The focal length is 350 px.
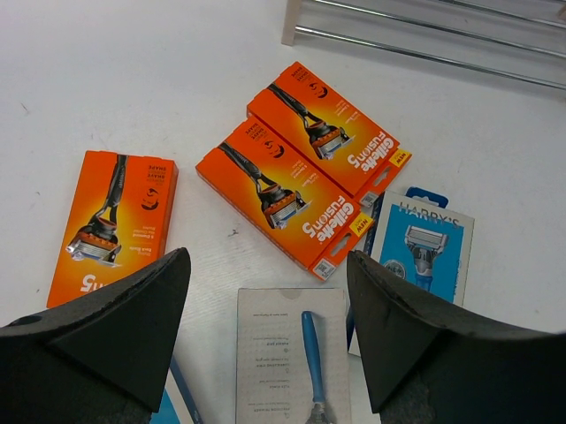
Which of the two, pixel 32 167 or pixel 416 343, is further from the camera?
pixel 32 167

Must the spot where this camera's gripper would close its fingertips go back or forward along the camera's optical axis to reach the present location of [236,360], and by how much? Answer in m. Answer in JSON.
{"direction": "forward", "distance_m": 0.191}

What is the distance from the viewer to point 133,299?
0.09m

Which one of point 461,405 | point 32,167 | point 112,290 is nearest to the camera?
point 461,405

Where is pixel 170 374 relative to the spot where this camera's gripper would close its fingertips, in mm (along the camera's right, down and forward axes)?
(-97, 129, 168)

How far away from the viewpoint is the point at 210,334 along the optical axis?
1.225ft

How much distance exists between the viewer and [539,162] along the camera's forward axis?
0.48m

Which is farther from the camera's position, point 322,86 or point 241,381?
point 322,86

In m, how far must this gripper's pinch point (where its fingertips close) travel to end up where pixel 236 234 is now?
0.26

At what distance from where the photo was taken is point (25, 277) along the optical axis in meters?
0.37

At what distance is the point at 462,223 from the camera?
0.40m

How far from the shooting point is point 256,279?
39.6 centimetres

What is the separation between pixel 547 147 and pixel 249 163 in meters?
0.43

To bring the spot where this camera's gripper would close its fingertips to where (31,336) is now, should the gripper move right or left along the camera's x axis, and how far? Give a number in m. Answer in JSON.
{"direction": "left", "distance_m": 0.037}

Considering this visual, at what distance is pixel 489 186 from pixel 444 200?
0.10 metres

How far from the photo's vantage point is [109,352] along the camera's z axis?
8.1 cm

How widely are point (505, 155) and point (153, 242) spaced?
0.48 m

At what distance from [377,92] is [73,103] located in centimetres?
40.1

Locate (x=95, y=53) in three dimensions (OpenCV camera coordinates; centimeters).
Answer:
(-24.6, -21.6, 45.7)

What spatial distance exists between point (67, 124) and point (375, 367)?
461 millimetres

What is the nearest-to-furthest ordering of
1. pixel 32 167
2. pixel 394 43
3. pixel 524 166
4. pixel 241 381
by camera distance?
1. pixel 241 381
2. pixel 32 167
3. pixel 524 166
4. pixel 394 43

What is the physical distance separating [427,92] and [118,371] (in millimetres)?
528

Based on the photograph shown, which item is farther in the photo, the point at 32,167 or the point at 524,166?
the point at 524,166

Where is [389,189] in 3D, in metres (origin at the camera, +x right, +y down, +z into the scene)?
(0.139, -0.034, 0.445)

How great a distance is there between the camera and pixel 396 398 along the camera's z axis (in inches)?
3.42

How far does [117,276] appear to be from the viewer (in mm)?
358

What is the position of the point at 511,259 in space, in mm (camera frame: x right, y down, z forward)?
(293, 55, 437)
